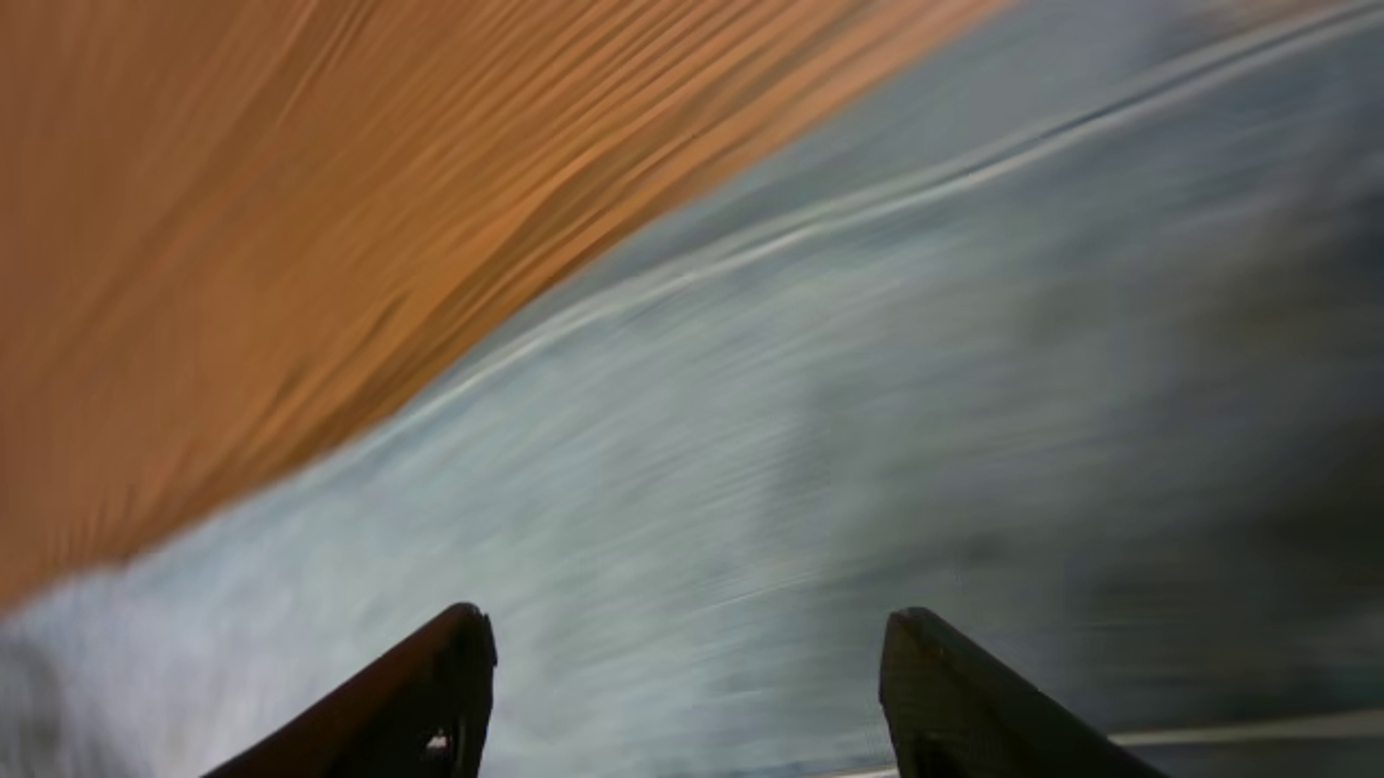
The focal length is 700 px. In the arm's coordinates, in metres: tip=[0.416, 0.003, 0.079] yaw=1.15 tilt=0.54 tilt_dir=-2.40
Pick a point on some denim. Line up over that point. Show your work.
Denim: at (963, 379)
Spot straight below the gripper: (862, 459)
Offset right in the picture ≈ 0.022 m
Offset up in the picture ≈ 0.023 m
Picture right, in the arm's axes = (cos(yaw), sin(yaw)) = (cos(1.15), sin(1.15)) = (0.408, 0.913)
Picture up, in the arm's axes = (-sin(yaw), cos(yaw)) = (-0.913, 0.408)
Move = offset right × picture right + offset up × picture up = 0.022 × (0.408, 0.913) + 0.023 × (-0.913, 0.408) = (-0.012, 0.029) m
Target = tip + move = (0.416, 0.003) + (-0.012, 0.029) = (0.404, 0.032) m
Length of the move = √((-0.012)² + 0.029²) = 0.031 m
Lined up already (within 0.02 m)? 0.031 ≥ 0.02, so no
